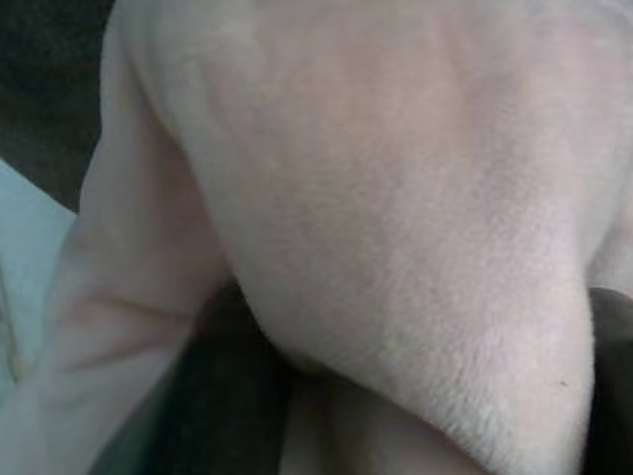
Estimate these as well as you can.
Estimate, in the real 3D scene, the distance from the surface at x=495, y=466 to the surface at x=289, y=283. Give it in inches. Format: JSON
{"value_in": 1.1}

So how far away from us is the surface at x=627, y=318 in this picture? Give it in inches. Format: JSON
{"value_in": 2.9}

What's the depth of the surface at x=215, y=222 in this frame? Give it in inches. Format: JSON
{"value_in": 2.7}

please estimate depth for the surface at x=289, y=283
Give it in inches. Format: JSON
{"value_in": 2.5}

